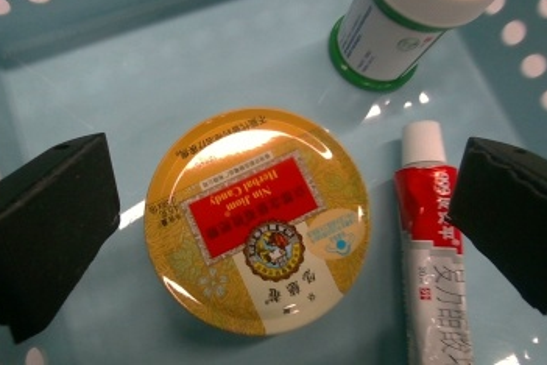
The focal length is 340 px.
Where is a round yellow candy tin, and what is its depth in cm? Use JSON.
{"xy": [259, 214], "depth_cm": 10.5}
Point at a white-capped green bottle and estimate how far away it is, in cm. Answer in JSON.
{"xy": [395, 22], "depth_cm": 10.7}
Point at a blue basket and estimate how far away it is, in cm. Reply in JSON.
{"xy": [61, 64], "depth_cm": 13.8}
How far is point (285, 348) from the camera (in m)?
0.119
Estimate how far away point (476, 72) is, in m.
0.149
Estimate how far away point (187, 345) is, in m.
0.118
